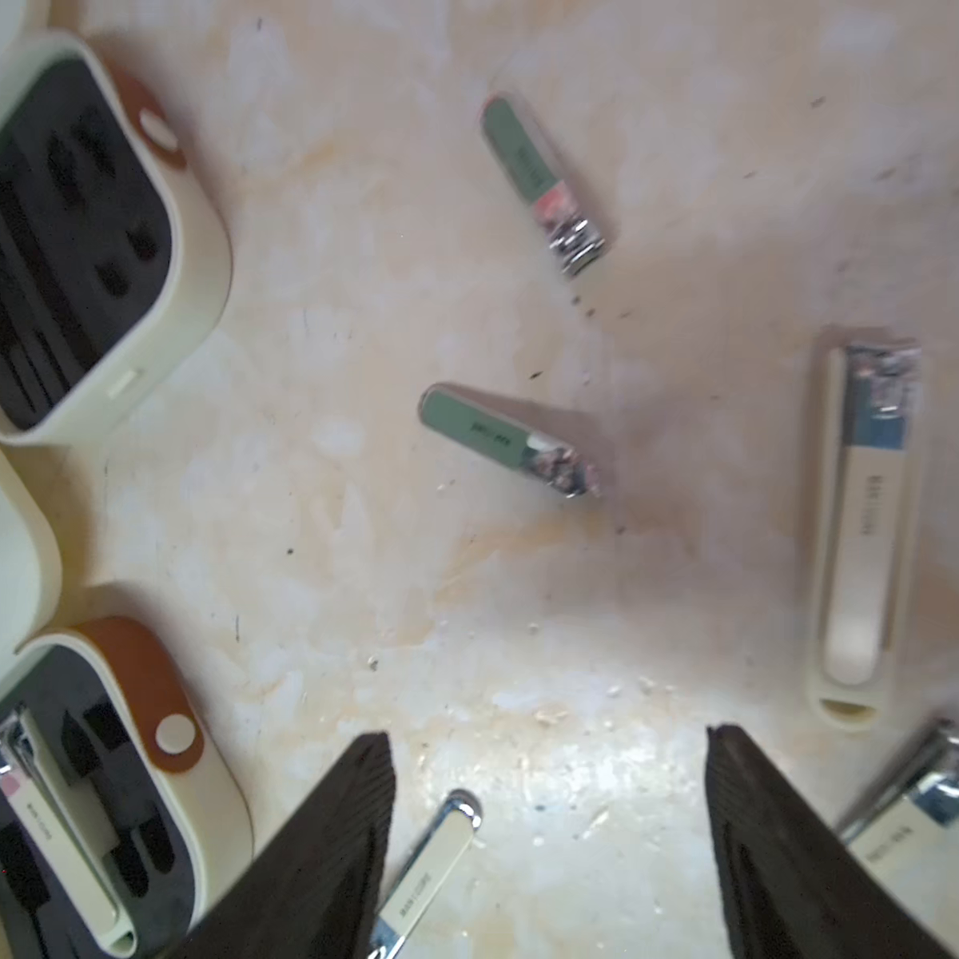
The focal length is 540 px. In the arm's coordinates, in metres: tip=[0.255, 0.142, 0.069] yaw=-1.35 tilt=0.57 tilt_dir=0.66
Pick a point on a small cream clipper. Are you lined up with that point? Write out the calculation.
Small cream clipper: at (435, 848)
Where the gripper would land: (597, 674)
Error right in the picture ≈ -0.050 m
Error up in the picture ≈ -0.054 m
Picture right, in the arm's axes = (cos(yaw), sin(yaw)) = (cos(-1.35), sin(-1.35)) = (0.219, -0.976)
Picture up, in the arm's axes = (-sin(yaw), cos(yaw)) = (0.976, 0.219)
Move = error right × picture right + error up × picture up = -0.050 × (0.219, -0.976) + (-0.054) × (0.976, 0.219) = (-0.064, 0.037) m
Goal = tip + move = (0.255, 0.142) + (-0.064, 0.037) = (0.191, 0.179) m
Length of the move = √((-0.064)² + 0.037²) = 0.074 m
Lined up (within 0.02 m)? 0.074 ≥ 0.02, so no
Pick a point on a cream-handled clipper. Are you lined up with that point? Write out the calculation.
Cream-handled clipper: at (53, 823)
Where the gripper would land: (597, 674)
Error right in the picture ≈ -0.184 m
Error up in the picture ≈ -0.058 m
Picture right, in the arm's axes = (cos(yaw), sin(yaw)) = (cos(-1.35), sin(-1.35)) = (0.219, -0.976)
Picture up, in the arm's axes = (-sin(yaw), cos(yaw)) = (0.976, 0.219)
Move = error right × picture right + error up × picture up = -0.184 × (0.219, -0.976) + (-0.058) × (0.976, 0.219) = (-0.097, 0.167) m
Goal = tip + move = (0.255, 0.142) + (-0.097, 0.167) = (0.158, 0.309) m
Length of the move = √((-0.097)² + 0.167²) = 0.193 m
Lined up (within 0.02 m)? 0.193 ≥ 0.02, so no
